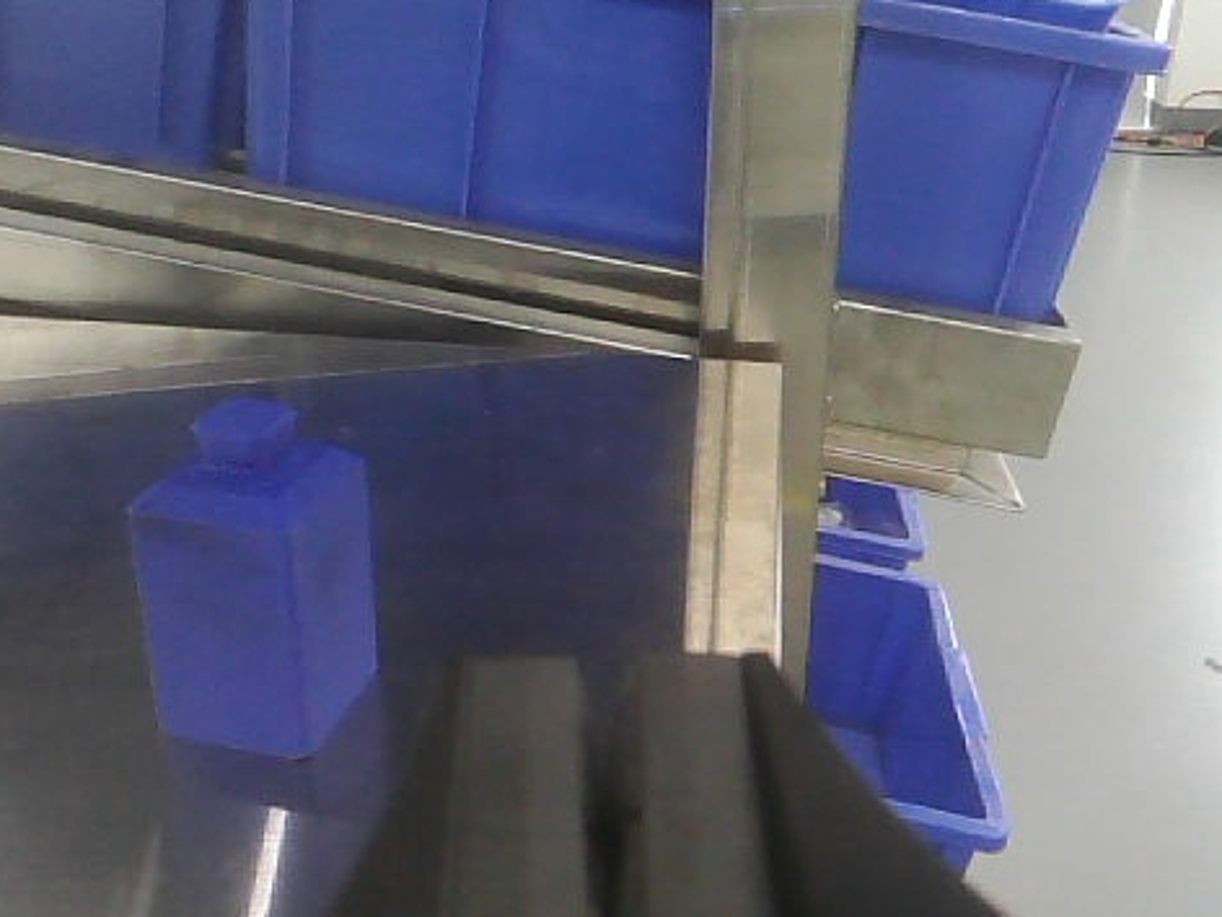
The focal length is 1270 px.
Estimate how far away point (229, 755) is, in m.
0.336
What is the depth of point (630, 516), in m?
0.466
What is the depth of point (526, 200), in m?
0.677
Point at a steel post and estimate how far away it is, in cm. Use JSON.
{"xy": [765, 205], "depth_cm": 58.9}
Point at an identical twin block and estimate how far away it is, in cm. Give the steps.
Location: (252, 597)
Edge pixels: (243, 399), (263, 758)
Apparent size = sqrt((263 - 243)^2 + (758 - 399)^2) = 360 px
Physical size: about 9.5 cm
Depth = focal length * physical size / apparent size = 1270 * 9.5 / 360 = 33.5 cm
